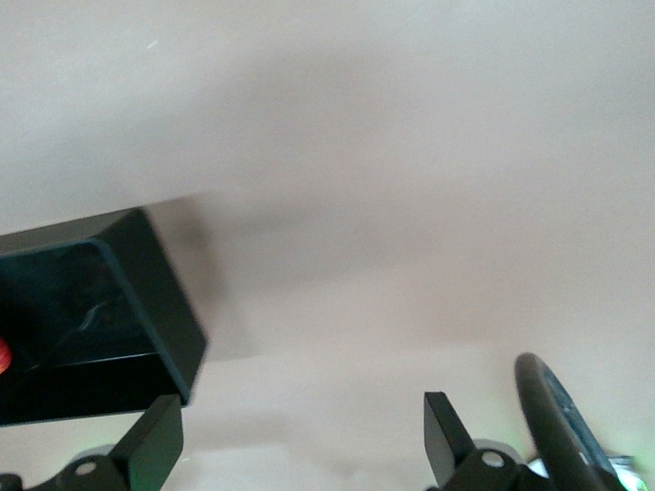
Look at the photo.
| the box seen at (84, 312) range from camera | 569 mm. |
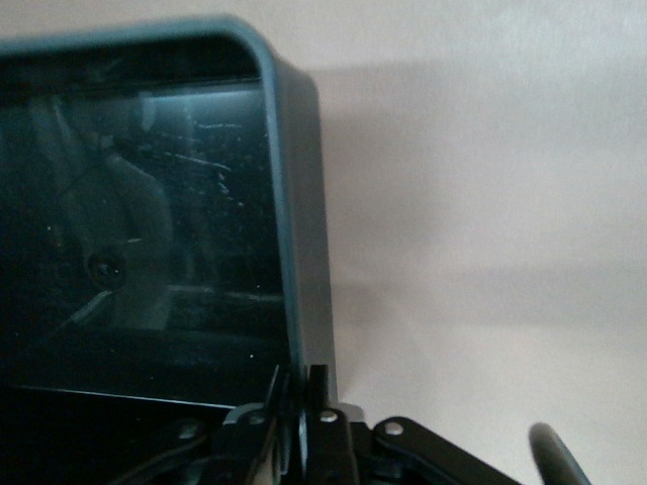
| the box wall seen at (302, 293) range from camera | 131 mm. |
